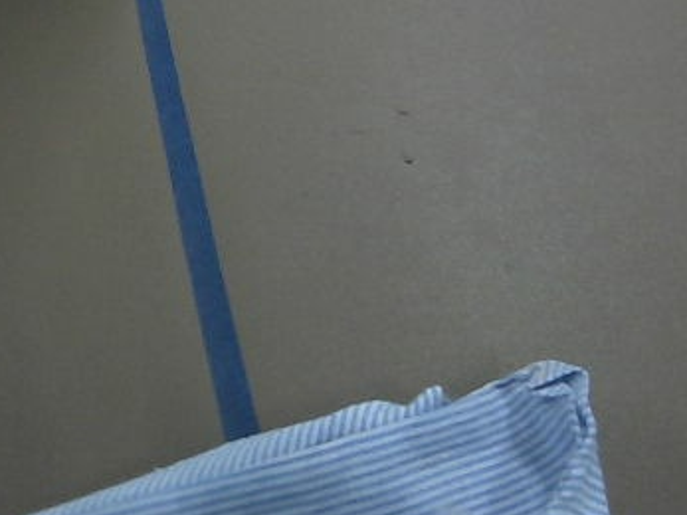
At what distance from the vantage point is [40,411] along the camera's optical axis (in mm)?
267

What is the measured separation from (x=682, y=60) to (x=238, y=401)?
0.639 feet

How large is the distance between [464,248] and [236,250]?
0.236 ft

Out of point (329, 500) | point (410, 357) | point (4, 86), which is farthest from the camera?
point (4, 86)

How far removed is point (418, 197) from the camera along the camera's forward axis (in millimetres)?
298

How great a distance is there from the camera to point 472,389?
261 mm

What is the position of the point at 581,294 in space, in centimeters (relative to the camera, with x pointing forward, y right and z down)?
(27.7, 7.1, 1.1)

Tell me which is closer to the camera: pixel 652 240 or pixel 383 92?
pixel 652 240

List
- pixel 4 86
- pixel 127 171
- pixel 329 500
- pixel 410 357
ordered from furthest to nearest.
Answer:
1. pixel 4 86
2. pixel 127 171
3. pixel 410 357
4. pixel 329 500

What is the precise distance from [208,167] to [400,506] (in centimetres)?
13.4

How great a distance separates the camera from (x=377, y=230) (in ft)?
0.958

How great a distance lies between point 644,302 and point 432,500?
0.300ft

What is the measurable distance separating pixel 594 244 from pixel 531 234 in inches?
0.76

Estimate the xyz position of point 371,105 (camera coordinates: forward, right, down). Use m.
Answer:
(0.319, 0.010, -0.053)

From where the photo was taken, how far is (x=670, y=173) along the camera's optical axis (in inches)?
11.70

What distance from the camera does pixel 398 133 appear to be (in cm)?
31.2

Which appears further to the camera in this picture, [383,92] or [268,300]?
[383,92]

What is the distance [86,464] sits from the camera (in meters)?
0.258

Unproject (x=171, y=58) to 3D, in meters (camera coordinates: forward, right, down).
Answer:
(0.337, -0.064, -0.074)

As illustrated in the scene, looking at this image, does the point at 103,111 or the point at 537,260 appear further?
the point at 103,111

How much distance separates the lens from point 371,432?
0.239m

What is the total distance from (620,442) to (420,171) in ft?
0.347

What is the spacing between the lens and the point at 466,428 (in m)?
0.241
